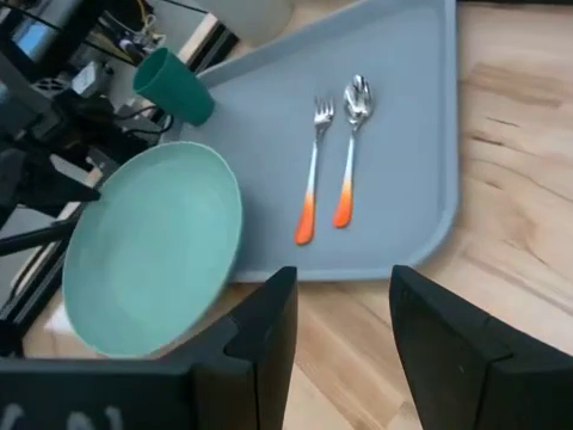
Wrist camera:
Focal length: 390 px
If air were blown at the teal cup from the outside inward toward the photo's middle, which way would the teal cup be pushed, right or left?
right
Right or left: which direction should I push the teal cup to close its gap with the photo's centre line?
right
